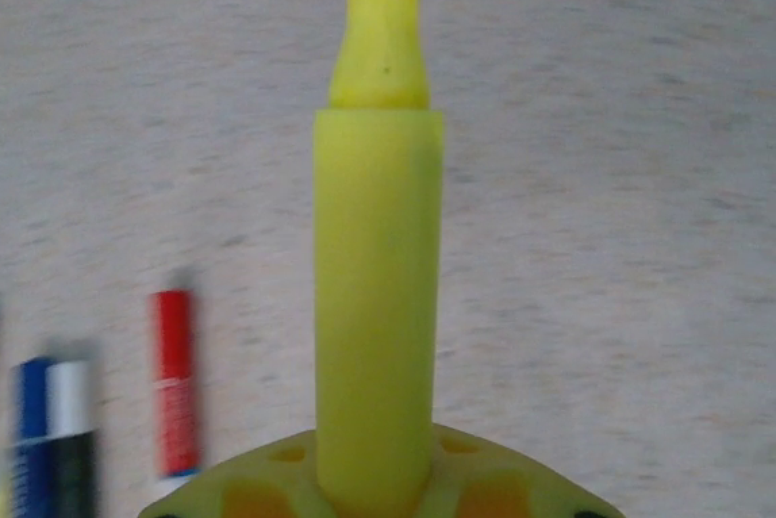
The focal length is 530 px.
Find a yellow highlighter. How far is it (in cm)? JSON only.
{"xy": [383, 492], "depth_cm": 6.5}
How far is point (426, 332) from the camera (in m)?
0.063
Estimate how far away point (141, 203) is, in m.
0.246
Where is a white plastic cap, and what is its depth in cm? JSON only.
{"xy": [70, 378], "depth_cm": 22.8}
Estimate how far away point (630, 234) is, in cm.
19.4
